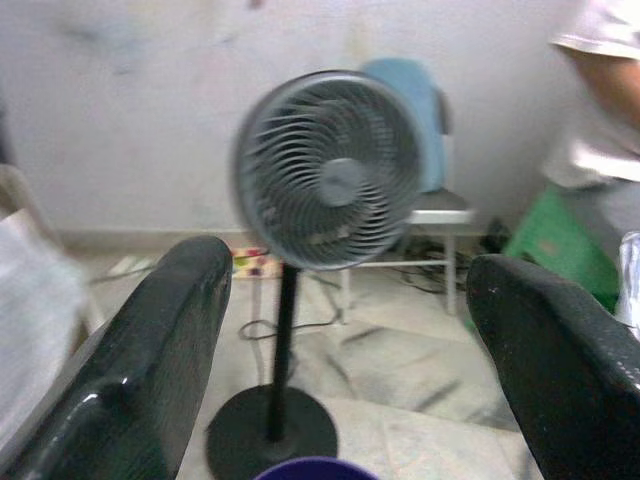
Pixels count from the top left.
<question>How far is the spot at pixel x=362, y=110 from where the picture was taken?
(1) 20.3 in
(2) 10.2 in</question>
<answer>1</answer>
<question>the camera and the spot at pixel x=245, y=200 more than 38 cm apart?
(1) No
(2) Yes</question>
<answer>2</answer>
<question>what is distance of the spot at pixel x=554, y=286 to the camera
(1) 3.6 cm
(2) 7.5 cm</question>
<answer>2</answer>
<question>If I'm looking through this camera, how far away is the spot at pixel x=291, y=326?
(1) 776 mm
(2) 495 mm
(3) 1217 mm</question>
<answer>1</answer>
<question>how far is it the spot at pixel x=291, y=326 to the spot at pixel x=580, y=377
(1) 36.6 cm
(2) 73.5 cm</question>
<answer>2</answer>
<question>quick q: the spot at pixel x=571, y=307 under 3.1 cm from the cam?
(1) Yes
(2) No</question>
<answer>2</answer>
